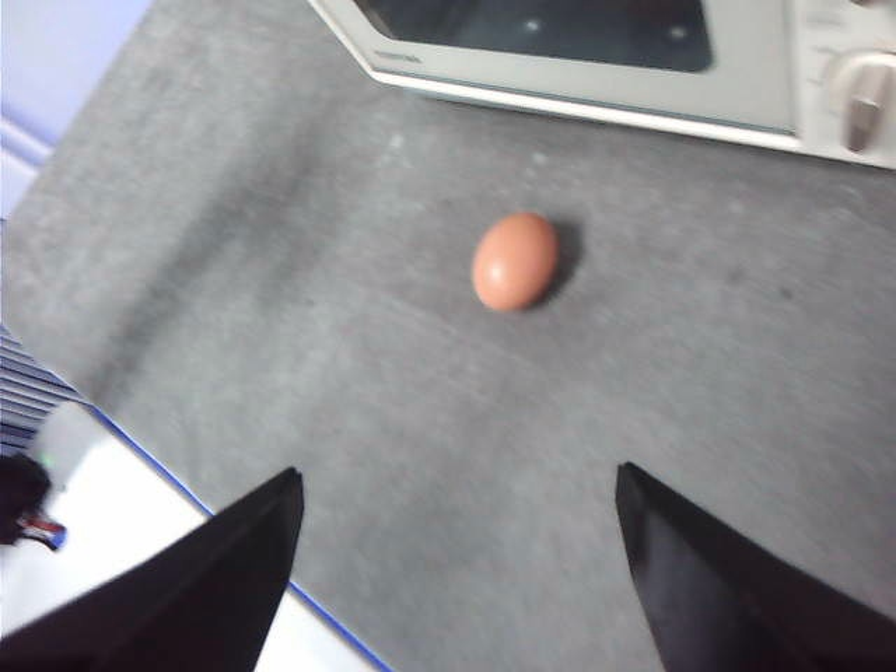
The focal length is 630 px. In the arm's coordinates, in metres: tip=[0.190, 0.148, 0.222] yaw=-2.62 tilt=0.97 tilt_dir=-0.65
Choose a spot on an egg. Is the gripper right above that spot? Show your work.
Egg: at (514, 259)
Where the gripper would land: (682, 593)
Error right in the picture ~ -0.053 m
Error up in the picture ~ 0.167 m
Picture right, in the arm's axes = (cos(yaw), sin(yaw)) = (cos(-2.62), sin(-2.62)) = (-0.867, -0.498)
Picture up, in the arm's axes = (-sin(yaw), cos(yaw)) = (0.498, -0.867)
Move = error right * picture right + error up * picture up = -0.053 * (-0.867, -0.498) + 0.167 * (0.498, -0.867) = (0.129, -0.118) m
New position = tip + move = (0.190, 0.148) + (0.129, -0.118) = (0.319, 0.030) m
Distance to move = sqrt(0.129**2 + (-0.118)**2) = 0.175 m
Lined up (within 0.02 m)? 0.175 >= 0.02, so no
